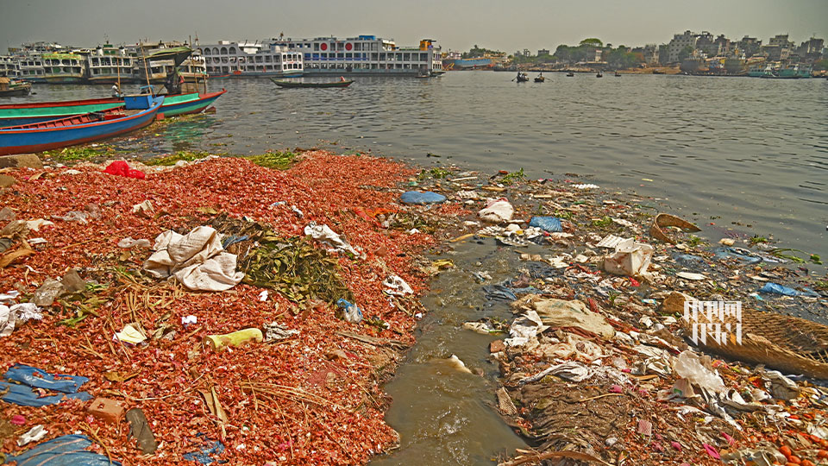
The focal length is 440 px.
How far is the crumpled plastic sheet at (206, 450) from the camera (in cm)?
299.6
